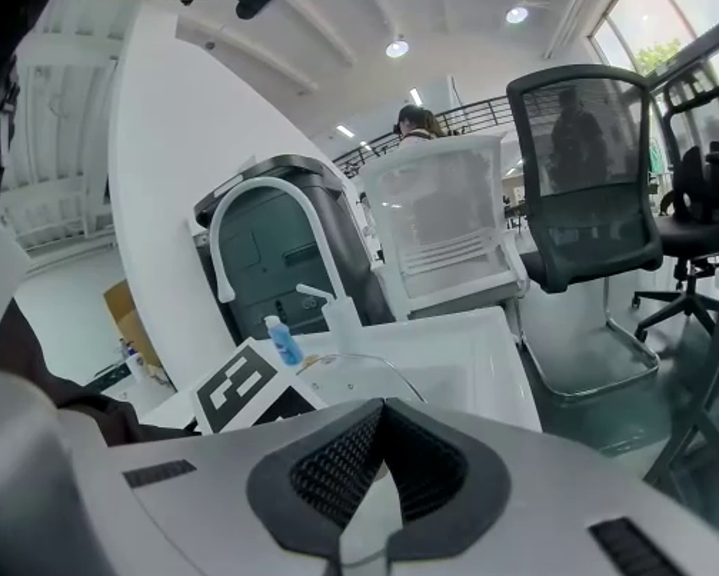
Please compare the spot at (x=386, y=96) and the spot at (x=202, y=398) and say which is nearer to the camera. the spot at (x=202, y=398)
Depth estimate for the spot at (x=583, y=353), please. 614 millimeters
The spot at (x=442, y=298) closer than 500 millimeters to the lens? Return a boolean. false
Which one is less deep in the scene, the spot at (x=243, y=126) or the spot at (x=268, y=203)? the spot at (x=268, y=203)
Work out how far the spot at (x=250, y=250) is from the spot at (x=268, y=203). 172 millimeters
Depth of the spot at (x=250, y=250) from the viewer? 722 millimeters
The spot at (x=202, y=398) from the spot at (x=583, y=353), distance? 1189 millimeters
